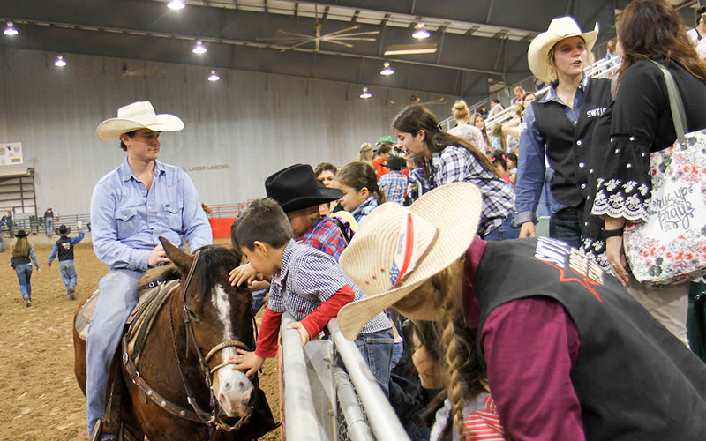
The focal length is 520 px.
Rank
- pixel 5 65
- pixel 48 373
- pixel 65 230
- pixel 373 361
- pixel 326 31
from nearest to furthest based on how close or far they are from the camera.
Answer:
pixel 373 361 < pixel 48 373 < pixel 65 230 < pixel 326 31 < pixel 5 65

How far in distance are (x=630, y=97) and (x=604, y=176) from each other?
0.33 metres

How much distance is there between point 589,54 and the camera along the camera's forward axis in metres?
3.31

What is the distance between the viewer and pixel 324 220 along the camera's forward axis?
348cm

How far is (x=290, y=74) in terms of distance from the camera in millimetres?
27859

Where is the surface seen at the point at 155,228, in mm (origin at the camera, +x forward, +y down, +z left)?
(3932, 63, 1479)

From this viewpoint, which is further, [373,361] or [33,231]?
[33,231]

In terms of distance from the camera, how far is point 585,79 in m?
2.94

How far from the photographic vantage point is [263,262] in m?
2.61

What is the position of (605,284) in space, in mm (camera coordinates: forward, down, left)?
(1308, 160, -631)

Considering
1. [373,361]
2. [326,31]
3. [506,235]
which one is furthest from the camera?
[326,31]

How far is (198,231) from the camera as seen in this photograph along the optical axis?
4.15m

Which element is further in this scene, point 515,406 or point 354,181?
point 354,181

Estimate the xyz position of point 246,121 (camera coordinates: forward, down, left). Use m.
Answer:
(28.72, -5.44, 5.82)

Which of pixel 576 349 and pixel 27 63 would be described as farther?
pixel 27 63

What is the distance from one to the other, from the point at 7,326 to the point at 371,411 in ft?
35.5

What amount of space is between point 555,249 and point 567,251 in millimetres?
36

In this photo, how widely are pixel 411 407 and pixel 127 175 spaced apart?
266 cm

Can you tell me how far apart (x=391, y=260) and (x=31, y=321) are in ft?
36.0

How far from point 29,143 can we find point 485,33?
23.6 m

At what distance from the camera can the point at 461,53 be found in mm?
21281

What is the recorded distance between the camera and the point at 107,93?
2761 centimetres

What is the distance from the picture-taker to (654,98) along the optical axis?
2.08 meters
